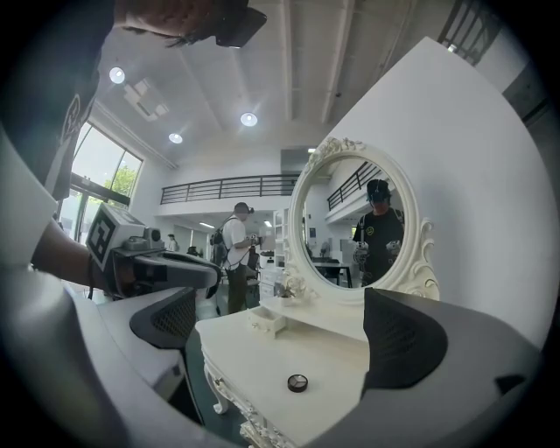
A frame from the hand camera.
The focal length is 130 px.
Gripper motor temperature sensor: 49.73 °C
depth of the small white drawer box at pixel (267, 321)
In metres, please. Tell me briefly. Approximately 0.49m.
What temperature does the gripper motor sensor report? The gripper motor sensor reports 49.73 °C.
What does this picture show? A hand-held gripper is over a white vanity table with an ornate oval mirror, in a bright, high-ceilinged room with people in it.
How far does the small white drawer box at pixel (267, 321) sit from the surface at (277, 178) in metres? Tell me briefly. Just about 4.72m.
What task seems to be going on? Using a gripper to handle items on a vanity
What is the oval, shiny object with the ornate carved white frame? A mirror
